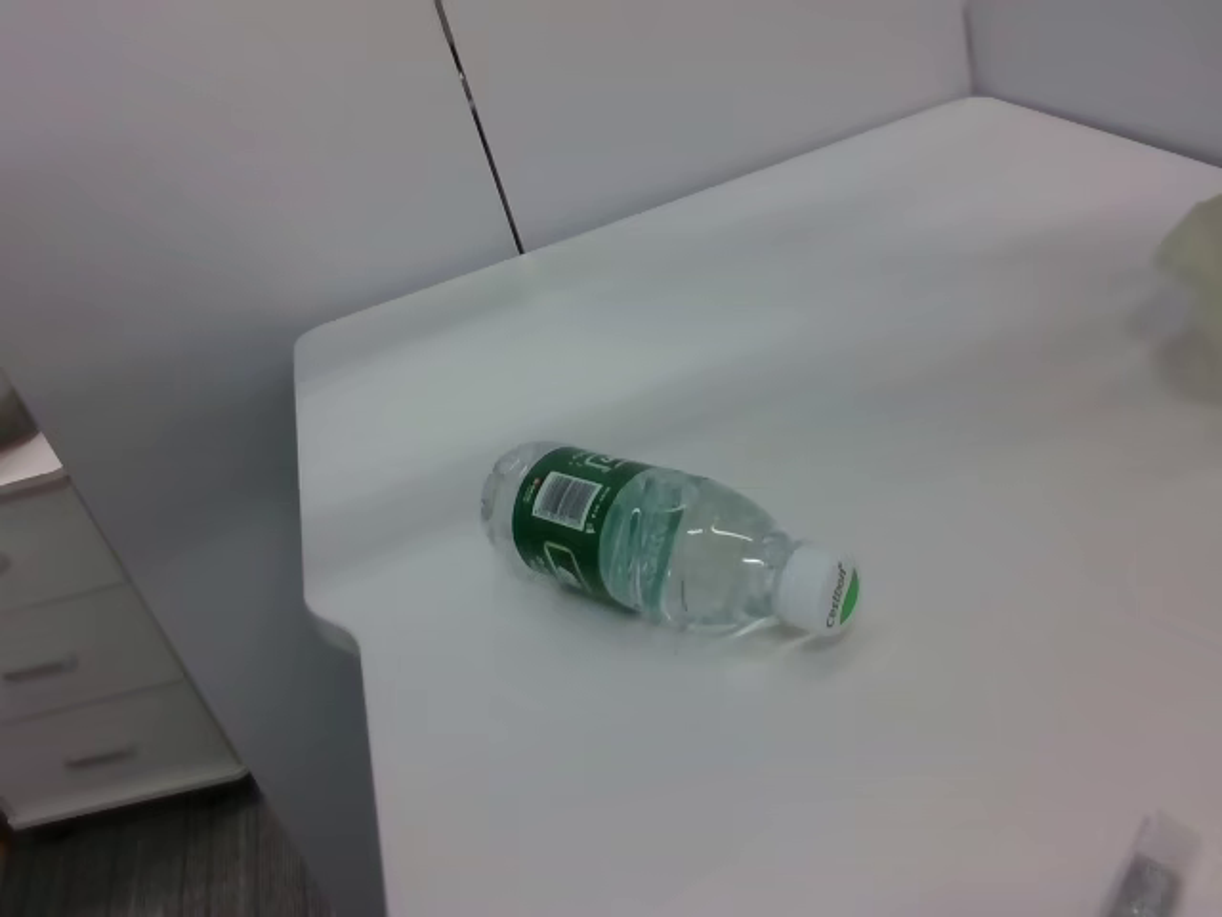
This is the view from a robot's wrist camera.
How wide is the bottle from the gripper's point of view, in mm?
62 mm
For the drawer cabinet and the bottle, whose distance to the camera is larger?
The drawer cabinet
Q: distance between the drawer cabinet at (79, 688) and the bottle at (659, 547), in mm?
1264 mm
